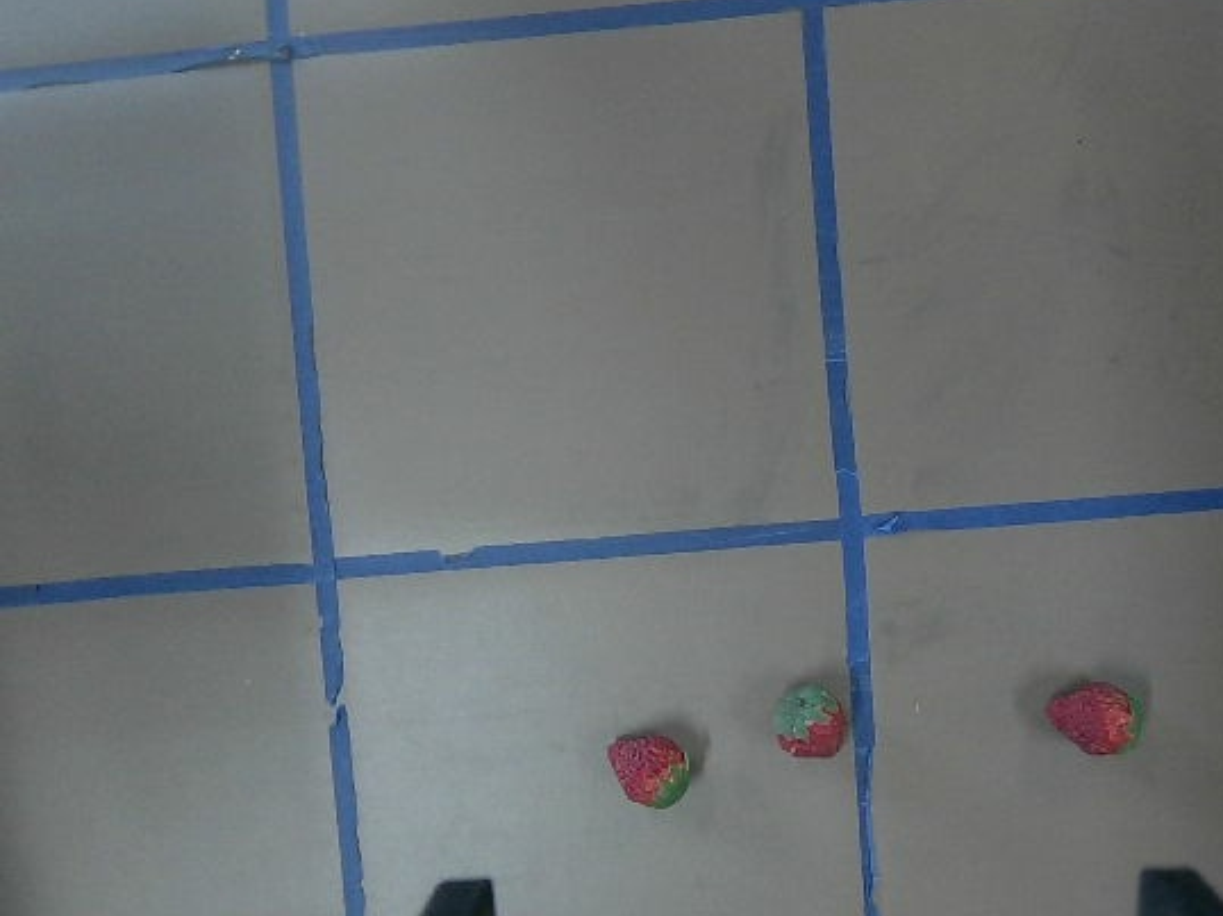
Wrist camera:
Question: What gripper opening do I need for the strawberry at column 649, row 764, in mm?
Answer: Approximately 30 millimetres.

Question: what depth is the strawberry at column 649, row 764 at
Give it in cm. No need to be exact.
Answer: Somewhere near 47 centimetres.

